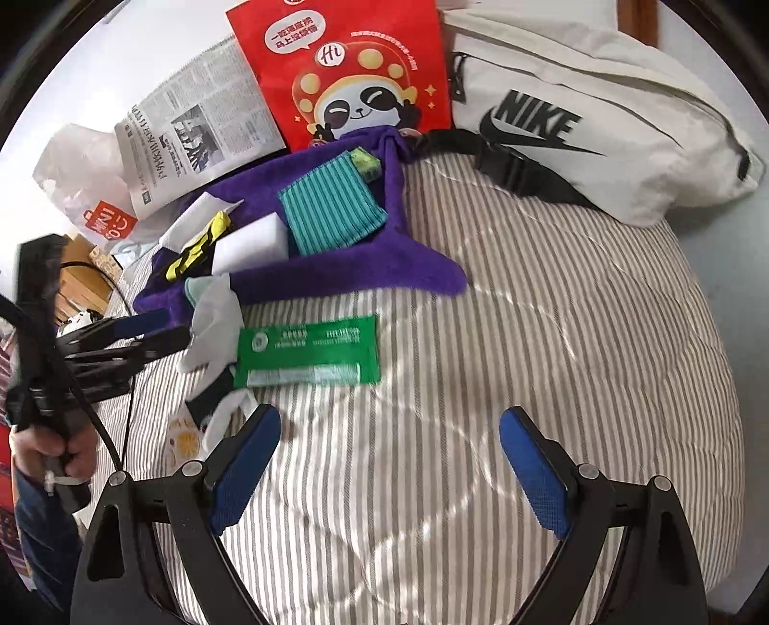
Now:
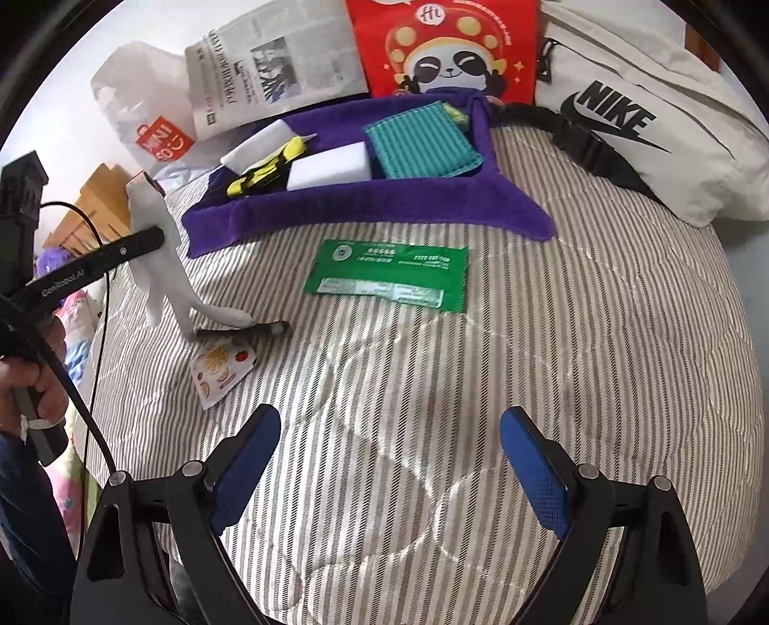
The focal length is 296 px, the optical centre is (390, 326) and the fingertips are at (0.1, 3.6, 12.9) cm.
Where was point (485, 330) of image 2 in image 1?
[394, 403]
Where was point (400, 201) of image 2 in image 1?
[310, 276]
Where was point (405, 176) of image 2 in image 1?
[313, 248]
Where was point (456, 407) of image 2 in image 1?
[370, 483]
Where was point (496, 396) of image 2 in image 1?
[406, 469]
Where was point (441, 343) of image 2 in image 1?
[353, 422]
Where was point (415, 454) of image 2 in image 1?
[339, 521]
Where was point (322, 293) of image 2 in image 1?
[250, 387]
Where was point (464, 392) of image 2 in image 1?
[376, 468]
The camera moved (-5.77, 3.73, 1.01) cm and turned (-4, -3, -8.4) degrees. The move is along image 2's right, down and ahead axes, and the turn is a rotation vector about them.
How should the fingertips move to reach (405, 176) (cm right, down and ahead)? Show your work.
In image 1: (313, 248)
Lens distortion: too large to triangulate
Depth by eye ≈ 24.3 cm
Right of the camera ≈ 1.4 cm
Down from the camera ≈ -13.5 cm
From the fingertips = (right, down, depth) − fingertips = (1.4, -13.5, 24.3) − (0.1, 3.6, 12.9) = (1.3, -17.1, 11.4) cm
Between the fingers? no
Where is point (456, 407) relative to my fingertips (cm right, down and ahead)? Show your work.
In image 1: (370, 483)
Lens distortion: too large to triangulate
Depth by eye ≈ 17.3 cm
Right of the camera ≈ 4.0 cm
Down from the camera ≈ 5.0 cm
From the fingertips = (right, down, depth) − fingertips = (4.0, 5.0, 17.3) − (0.1, 3.6, 12.9) = (3.9, 1.4, 4.4) cm
Between the fingers? no
